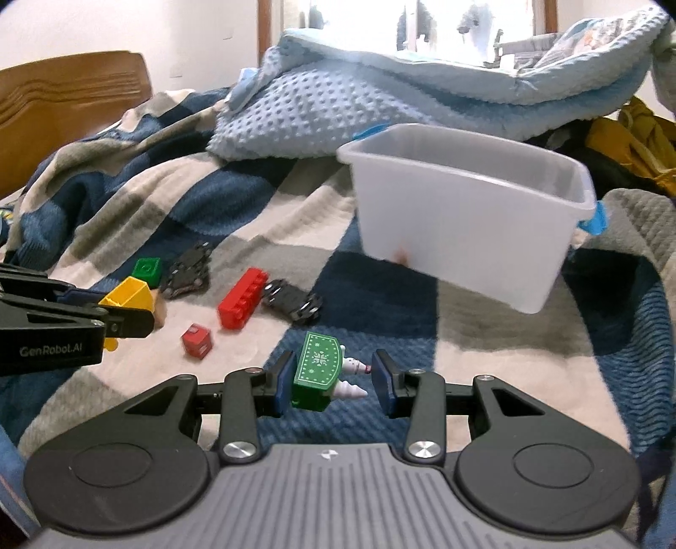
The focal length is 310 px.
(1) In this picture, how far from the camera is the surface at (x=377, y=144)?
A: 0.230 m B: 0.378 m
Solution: B: 0.378 m
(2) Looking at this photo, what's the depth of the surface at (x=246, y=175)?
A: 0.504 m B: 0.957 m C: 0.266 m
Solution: A: 0.504 m
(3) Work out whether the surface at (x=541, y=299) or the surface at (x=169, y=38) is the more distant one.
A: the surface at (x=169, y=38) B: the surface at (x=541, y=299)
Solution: A: the surface at (x=169, y=38)
